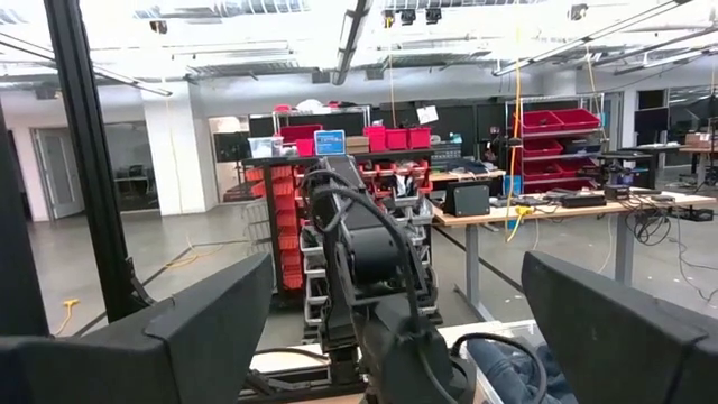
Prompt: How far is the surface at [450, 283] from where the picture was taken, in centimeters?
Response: 323.7cm

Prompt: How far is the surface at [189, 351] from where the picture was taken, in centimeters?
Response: 6.4cm

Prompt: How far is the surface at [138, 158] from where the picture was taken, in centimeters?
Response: 560.1cm

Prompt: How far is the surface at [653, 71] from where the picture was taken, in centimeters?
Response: 560.4cm

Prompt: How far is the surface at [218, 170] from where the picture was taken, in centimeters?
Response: 574.6cm

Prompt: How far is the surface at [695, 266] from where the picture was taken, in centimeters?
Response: 323.4cm

